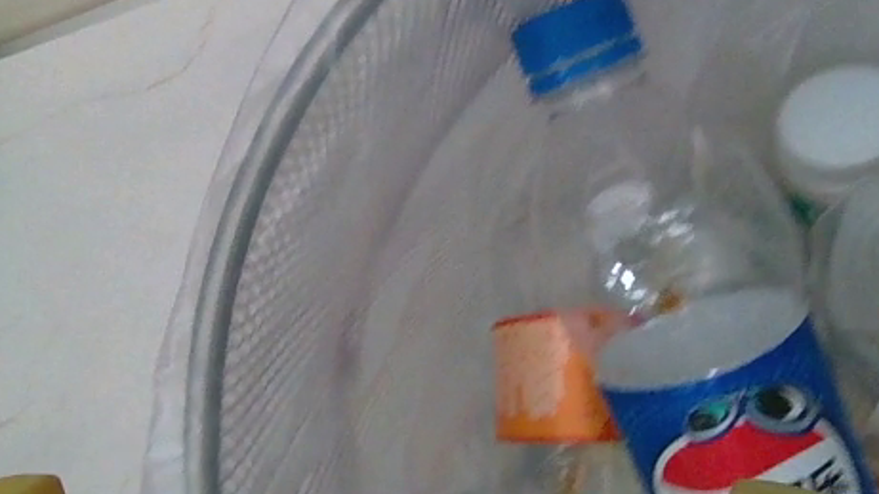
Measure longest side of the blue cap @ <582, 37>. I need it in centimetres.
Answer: 3.0 centimeters
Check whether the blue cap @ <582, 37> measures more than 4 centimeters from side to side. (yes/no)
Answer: No
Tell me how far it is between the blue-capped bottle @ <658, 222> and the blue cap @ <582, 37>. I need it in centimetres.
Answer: 5.1 centimeters
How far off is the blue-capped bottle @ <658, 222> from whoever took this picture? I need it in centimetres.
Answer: 19.1 centimeters
